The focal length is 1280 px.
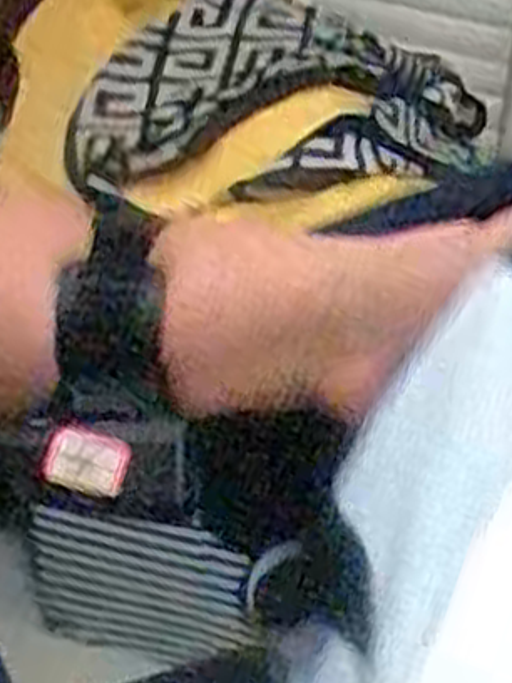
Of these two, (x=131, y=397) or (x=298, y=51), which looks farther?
(x=298, y=51)

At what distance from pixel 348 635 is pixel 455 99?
0.799 meters

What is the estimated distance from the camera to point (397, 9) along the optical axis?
5.073ft

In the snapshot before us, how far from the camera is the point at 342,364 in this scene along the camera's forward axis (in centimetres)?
44.1

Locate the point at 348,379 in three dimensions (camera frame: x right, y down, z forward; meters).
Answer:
(0.032, 0.013, 0.443)

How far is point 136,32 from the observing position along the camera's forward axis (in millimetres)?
1053

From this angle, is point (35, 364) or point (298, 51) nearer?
point (35, 364)

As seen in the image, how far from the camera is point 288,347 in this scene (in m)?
0.446

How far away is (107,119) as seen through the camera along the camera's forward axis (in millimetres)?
975

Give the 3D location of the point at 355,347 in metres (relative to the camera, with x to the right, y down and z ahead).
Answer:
(0.034, 0.002, 0.437)

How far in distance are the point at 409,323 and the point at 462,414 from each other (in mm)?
35

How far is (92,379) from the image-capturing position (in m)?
0.444

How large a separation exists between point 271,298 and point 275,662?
13.2 cm

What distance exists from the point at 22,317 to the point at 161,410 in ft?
0.186

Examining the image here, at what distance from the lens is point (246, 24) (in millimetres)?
1040

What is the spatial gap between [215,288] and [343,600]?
12.2 centimetres

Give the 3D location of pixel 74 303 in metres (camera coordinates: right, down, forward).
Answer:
(-0.062, -0.012, 0.443)

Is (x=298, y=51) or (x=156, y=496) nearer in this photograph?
(x=156, y=496)

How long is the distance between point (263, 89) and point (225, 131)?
0.213 ft

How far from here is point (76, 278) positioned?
0.442 metres

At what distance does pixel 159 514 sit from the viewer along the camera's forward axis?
45.9 centimetres
